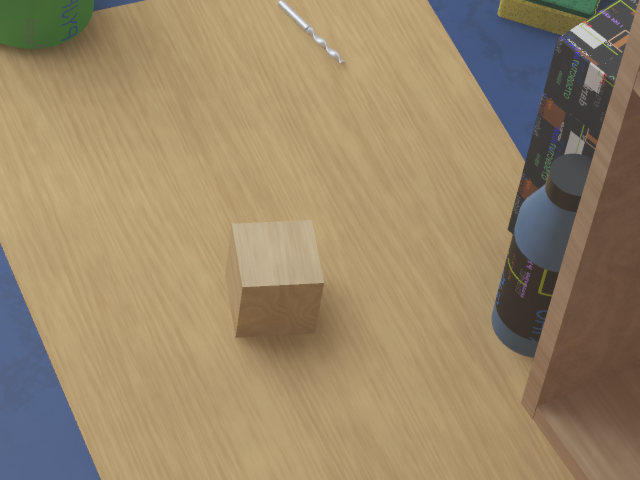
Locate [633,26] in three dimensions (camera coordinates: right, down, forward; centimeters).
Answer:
(14.5, -9.8, 112.4)

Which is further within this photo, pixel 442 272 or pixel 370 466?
pixel 442 272

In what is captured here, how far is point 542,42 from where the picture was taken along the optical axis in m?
1.536

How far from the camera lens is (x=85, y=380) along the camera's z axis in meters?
1.327

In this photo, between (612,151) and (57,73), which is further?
(57,73)

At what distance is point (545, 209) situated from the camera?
1.299 metres

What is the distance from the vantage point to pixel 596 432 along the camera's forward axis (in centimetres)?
132.8

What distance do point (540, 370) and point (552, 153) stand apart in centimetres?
12.8

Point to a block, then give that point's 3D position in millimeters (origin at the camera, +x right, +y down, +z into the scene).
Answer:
(274,278), at (-25, 21, 1330)

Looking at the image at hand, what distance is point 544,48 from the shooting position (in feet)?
5.029

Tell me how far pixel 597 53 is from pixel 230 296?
24.7 cm

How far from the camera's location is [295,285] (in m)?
1.329

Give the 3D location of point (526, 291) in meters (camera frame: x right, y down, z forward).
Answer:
(0.113, 0.028, 1.334)

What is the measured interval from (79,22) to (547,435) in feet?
1.276

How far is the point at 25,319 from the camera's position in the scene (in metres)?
1.350

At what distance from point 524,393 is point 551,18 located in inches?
11.61

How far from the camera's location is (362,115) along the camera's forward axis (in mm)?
1477
